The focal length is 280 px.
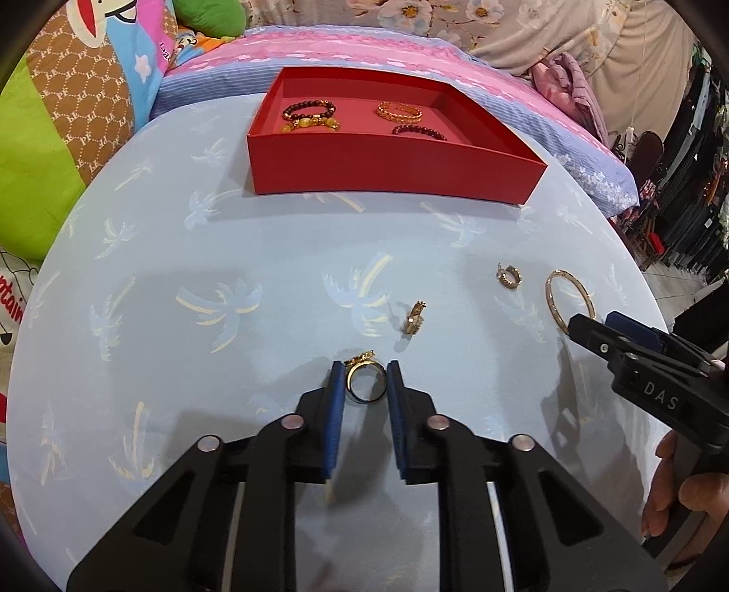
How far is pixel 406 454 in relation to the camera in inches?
2.68

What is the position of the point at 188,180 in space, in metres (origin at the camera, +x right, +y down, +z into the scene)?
(-0.148, -0.097, 0.188)

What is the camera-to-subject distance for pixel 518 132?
0.38 metres

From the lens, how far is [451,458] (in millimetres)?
61

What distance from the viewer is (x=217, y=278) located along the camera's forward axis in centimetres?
14.4

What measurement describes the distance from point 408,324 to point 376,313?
0.057 ft

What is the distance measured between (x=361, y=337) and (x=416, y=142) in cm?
13.1

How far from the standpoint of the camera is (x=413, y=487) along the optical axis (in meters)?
0.10

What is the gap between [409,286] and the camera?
0.16 metres

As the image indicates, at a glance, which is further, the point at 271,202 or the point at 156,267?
the point at 271,202

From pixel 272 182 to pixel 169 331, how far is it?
11.9cm

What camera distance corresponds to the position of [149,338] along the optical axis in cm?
11.8

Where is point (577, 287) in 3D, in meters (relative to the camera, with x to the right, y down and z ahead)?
(0.180, -0.007, 0.187)

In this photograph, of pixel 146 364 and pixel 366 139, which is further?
pixel 366 139

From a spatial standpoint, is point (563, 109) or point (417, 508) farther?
point (563, 109)

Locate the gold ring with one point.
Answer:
[363, 385]

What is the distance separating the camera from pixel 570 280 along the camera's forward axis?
189 millimetres

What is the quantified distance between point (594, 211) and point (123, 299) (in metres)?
0.51
